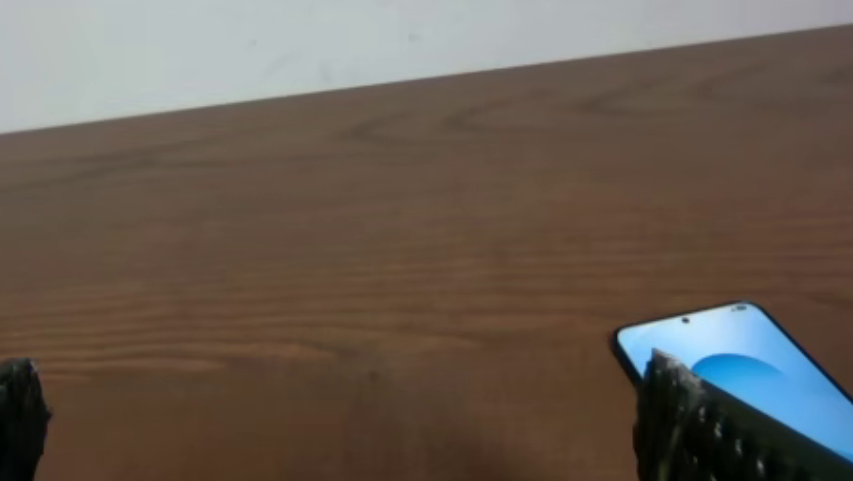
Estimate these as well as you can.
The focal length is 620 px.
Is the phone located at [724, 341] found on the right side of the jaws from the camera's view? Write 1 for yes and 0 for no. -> 1
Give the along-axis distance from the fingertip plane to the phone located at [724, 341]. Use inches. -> about 5.9 in
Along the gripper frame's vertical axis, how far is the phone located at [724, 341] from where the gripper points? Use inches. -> down by 4.6 in
